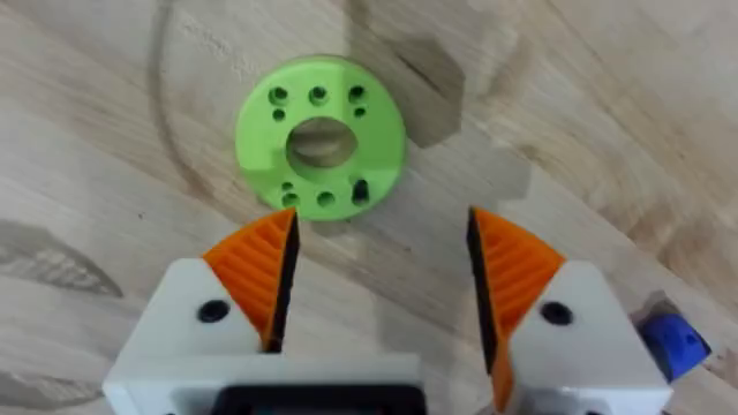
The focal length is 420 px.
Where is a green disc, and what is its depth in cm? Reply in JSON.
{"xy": [321, 88], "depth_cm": 20.9}
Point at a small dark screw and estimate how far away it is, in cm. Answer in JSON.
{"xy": [551, 309], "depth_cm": 11.6}
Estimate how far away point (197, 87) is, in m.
0.218
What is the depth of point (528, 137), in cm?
24.6
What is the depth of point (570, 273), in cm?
12.9
